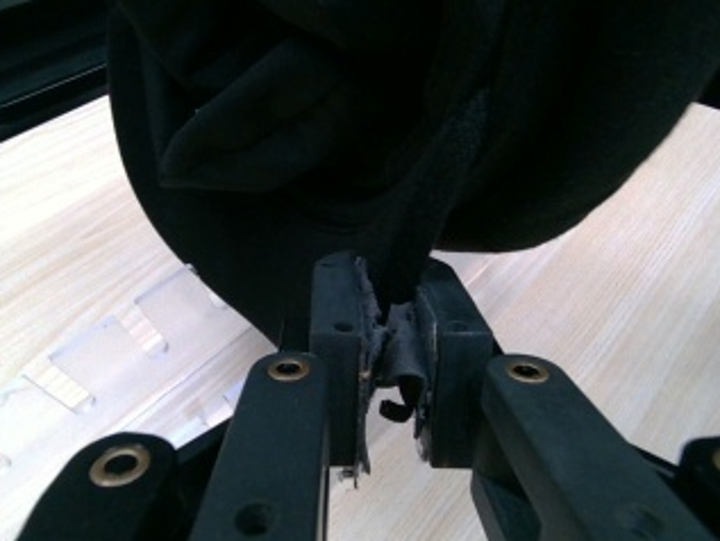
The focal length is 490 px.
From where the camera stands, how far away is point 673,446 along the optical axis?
0.766 feet

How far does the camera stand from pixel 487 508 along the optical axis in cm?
7.3

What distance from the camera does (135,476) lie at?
5.5 cm

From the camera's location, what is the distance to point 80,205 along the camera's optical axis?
356 millimetres

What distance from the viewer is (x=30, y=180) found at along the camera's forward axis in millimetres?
378

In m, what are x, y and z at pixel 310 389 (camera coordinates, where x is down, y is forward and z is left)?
(0.017, 0.068, 0.007)

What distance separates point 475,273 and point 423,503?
139mm

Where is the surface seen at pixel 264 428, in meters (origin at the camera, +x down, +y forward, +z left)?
(0.019, 0.060, 0.012)

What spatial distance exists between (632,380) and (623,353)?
0.052ft

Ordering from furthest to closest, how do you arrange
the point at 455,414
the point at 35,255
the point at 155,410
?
the point at 35,255 → the point at 155,410 → the point at 455,414

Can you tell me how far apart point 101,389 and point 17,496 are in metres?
0.063

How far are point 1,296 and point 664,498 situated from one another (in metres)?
0.360

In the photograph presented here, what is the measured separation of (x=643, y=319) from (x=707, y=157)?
177 mm

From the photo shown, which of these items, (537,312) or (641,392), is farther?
(537,312)

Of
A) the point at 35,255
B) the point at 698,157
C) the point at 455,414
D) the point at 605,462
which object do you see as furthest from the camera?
the point at 698,157

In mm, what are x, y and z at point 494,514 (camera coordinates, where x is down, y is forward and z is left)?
(35, 71, -19)

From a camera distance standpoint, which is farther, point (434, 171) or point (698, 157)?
point (698, 157)

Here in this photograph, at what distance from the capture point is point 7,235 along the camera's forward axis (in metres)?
0.337

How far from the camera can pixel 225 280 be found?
0.607ft

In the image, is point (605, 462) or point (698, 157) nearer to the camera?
point (605, 462)

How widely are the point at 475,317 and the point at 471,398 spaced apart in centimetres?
1.4

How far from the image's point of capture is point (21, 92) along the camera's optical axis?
0.890m

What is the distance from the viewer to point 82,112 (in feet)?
1.456
